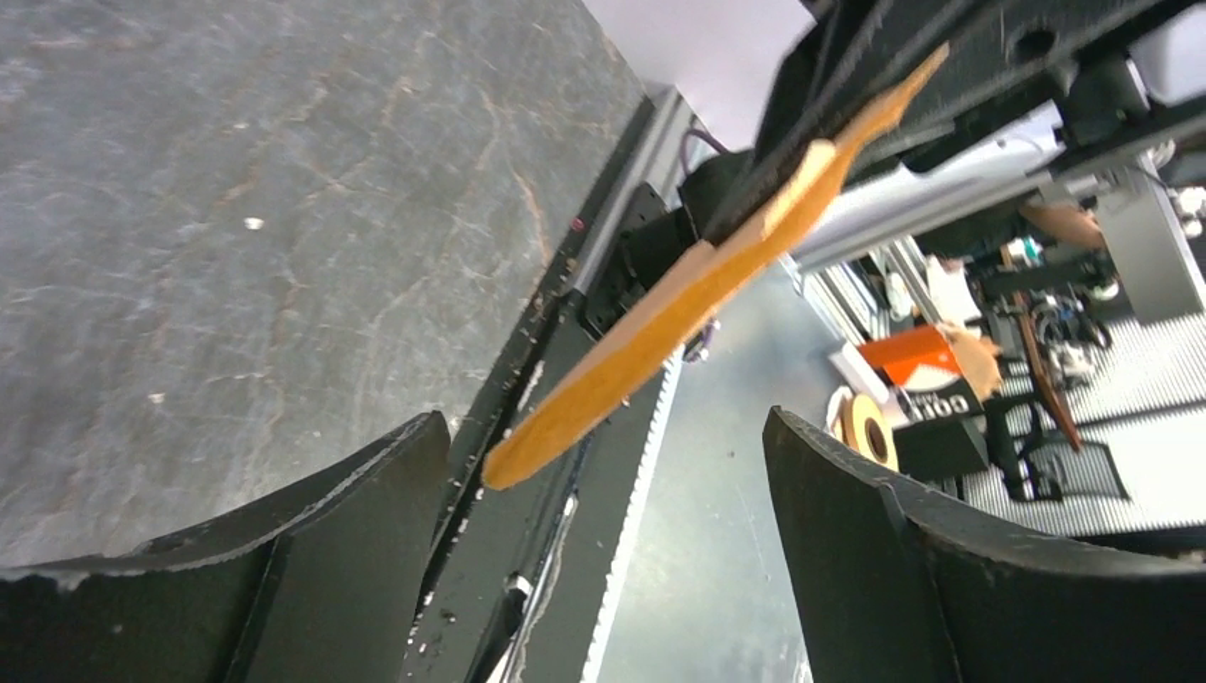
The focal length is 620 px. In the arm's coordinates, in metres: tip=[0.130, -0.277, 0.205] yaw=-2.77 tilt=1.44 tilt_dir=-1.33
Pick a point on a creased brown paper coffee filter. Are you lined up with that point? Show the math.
Creased brown paper coffee filter: pixel (710, 273)
Going straight down, the gripper lands at: (294, 539)
Gap right in the picture ~ -0.012 m, ignoring height (the point only appears right of the landing spot because of the viewpoint)
Gap up in the picture ~ 0.015 m
Picture right, in the arm's axes = (cos(yaw), sin(yaw)) = (cos(-2.77), sin(-2.77)) = (-0.932, -0.363)
Picture up, in the arm's axes = (-sin(yaw), cos(yaw)) = (0.363, -0.932)
Move = gap right * picture right + gap up * picture up = -0.012 * (-0.932, -0.363) + 0.015 * (0.363, -0.932) = (0.017, -0.010) m
Goal = tip + move = (0.130, -0.277) + (0.017, -0.010) = (0.147, -0.287) m
Length of the move = sqrt(0.017**2 + (-0.010)**2) = 0.01972 m
Lined up (within 0.02 m)? 0.01972 < 0.02, so yes
